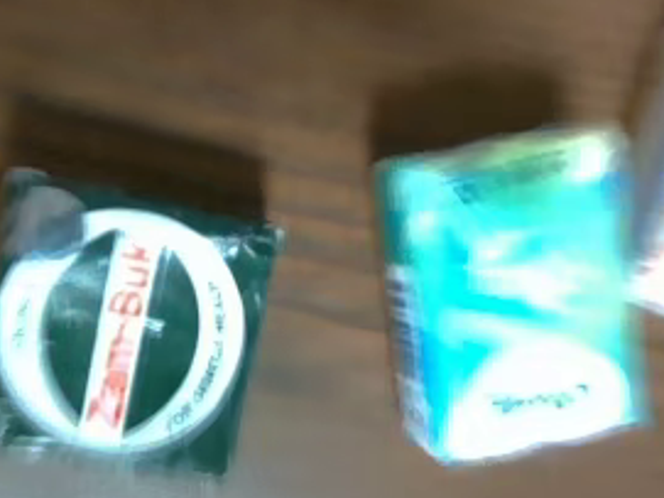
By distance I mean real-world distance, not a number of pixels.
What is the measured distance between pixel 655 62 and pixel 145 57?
137 mm

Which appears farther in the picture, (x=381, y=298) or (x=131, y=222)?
(x=381, y=298)

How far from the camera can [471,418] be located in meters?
0.198

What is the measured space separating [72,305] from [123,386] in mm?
22

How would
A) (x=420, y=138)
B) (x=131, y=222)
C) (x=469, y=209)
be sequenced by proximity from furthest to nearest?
(x=420, y=138) → (x=469, y=209) → (x=131, y=222)

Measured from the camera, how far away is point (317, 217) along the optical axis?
0.692ft

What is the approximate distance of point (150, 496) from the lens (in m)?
0.205

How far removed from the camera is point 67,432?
0.171 meters

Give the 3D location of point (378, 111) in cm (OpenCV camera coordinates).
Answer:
(1.1, -3.5, 21.3)

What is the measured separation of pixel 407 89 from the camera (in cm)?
21.5

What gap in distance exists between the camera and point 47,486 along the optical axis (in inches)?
7.75

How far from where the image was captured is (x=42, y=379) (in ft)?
0.556

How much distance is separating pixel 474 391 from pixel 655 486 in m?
0.088

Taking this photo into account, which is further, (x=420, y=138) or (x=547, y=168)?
(x=420, y=138)

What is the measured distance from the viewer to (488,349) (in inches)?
7.73

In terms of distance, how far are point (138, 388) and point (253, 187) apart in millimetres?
61

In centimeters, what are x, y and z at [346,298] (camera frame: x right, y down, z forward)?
(0.3, 1.3, 21.6)

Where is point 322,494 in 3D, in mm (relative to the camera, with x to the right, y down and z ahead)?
(-3, 68, 219)

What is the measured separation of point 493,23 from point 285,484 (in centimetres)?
13.4

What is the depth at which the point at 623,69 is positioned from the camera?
23.2 centimetres

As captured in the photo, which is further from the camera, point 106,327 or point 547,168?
point 547,168

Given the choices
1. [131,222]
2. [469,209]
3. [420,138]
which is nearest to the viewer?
[131,222]
